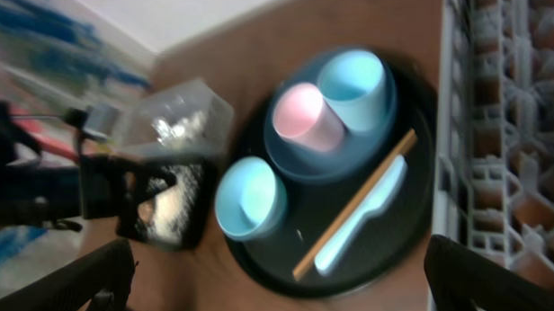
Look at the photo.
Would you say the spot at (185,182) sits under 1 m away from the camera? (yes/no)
yes
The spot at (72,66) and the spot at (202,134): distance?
614 mm
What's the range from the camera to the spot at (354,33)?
485 mm
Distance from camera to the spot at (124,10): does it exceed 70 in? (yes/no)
no
